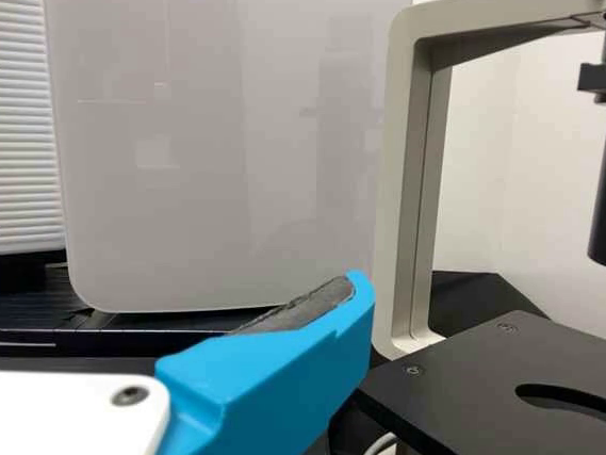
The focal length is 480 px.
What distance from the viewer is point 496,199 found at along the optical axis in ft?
2.929

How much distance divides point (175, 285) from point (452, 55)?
255mm

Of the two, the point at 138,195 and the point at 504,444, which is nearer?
the point at 504,444

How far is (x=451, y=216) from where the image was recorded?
36.30 inches

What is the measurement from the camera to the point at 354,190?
38.2 centimetres

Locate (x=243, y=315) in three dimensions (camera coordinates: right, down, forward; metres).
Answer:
(-0.048, 0.071, 0.387)

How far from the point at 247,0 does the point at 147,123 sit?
0.111m

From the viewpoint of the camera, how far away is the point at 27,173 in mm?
435

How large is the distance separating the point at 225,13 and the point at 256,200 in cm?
13.5

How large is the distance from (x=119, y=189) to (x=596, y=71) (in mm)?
300

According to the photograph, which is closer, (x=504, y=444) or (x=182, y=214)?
(x=504, y=444)

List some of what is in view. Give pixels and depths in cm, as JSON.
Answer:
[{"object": "black stage", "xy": [478, 378], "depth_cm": 25.0}]

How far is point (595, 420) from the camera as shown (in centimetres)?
21.5

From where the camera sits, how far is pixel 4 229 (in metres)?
0.432

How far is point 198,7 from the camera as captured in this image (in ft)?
1.092

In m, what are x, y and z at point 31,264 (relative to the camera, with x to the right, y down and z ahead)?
(-0.257, 0.035, 0.459)

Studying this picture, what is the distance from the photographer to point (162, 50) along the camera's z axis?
1.104 feet

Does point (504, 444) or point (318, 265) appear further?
point (318, 265)
